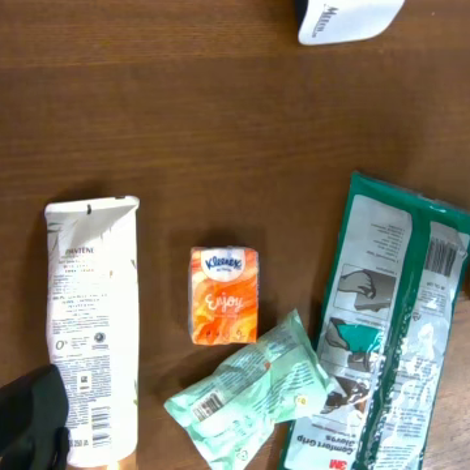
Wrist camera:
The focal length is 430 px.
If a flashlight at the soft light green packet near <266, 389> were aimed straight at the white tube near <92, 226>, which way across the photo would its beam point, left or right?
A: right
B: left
B
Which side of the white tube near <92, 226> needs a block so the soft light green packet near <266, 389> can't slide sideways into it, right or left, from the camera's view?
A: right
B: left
A
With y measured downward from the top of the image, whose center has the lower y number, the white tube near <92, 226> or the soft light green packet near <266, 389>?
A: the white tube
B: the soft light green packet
A
